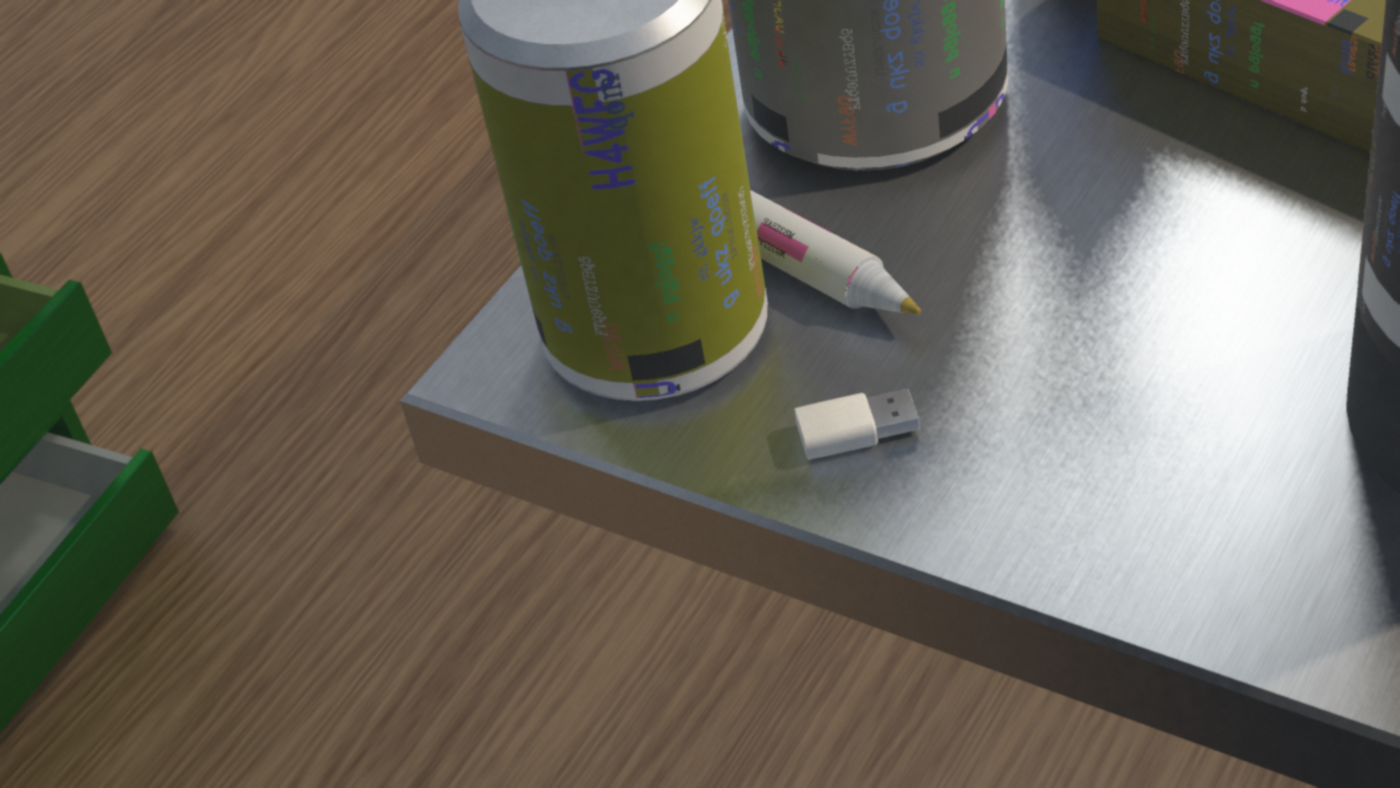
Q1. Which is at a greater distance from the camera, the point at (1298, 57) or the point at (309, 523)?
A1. the point at (309, 523)

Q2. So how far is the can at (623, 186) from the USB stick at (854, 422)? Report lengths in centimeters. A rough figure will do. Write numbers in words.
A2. nine centimetres

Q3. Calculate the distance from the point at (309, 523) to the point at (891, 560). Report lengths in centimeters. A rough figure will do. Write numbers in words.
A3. one hundred thirty-two centimetres

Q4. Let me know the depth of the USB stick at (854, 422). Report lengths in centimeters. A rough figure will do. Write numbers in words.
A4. fifty-nine centimetres

